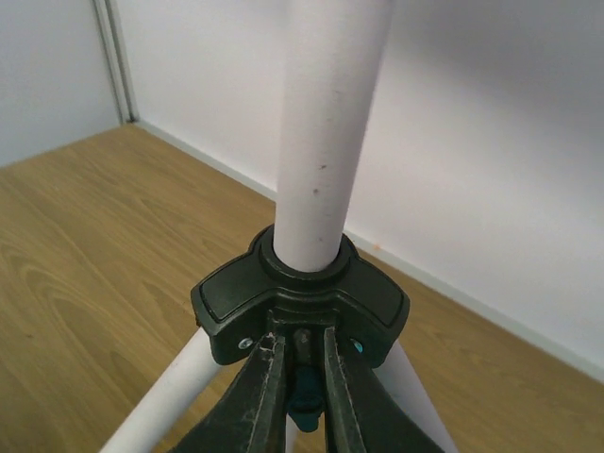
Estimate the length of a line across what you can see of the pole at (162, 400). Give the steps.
Real span: about 1.2 cm
Opposite edges: (150, 390), (180, 414)
Span in the image = sqrt((180 - 150)^2 + (414 - 390)^2) = 38 px
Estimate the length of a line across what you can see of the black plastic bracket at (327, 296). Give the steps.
Real span: about 6.1 cm
Opposite edges: (191, 294), (408, 298)
Span in the image = sqrt((408 - 191)^2 + (298 - 294)^2) = 217 px
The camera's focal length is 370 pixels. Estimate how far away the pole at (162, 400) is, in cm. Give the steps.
Distance from the camera = focal length * real span / span in the image = 370 * 1.2 / 38 = 11.7 cm
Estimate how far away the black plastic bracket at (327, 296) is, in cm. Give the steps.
Distance from the camera = focal length * real span / span in the image = 370 * 6.1 / 217 = 10.4 cm
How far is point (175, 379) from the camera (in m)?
0.110
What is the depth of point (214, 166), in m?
0.613
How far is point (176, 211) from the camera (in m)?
0.510
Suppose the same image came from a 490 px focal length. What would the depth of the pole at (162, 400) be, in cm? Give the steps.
Distance from the camera = focal length * real span / span in the image = 490 * 1.2 / 38 = 15.5 cm
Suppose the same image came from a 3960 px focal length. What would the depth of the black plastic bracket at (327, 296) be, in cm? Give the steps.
Distance from the camera = focal length * real span / span in the image = 3960 * 6.1 / 217 = 111.3 cm
